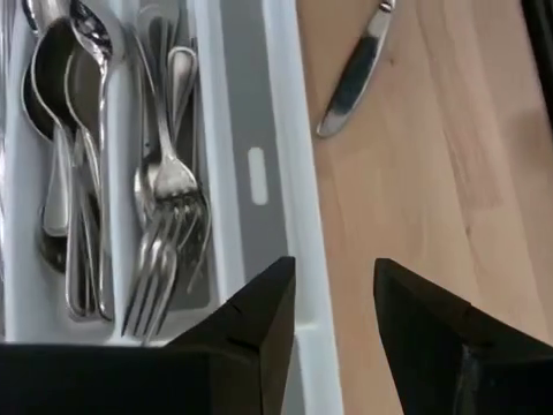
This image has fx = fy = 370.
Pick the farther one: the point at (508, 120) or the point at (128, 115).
the point at (508, 120)
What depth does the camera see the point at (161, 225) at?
22.8 centimetres
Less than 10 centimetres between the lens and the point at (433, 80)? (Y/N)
N
